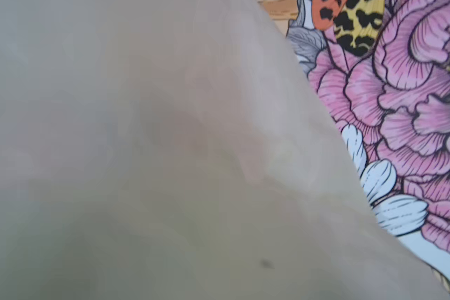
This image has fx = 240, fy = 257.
The pink peony at (438, 135) is the target; the vertical direction the spotted moth at (344, 12) needs to travel in the image is down.
If the robot picked up the pink peony at (438, 135), it would carry it to the spotted moth at (344, 12) by moving it to the left in the frame.
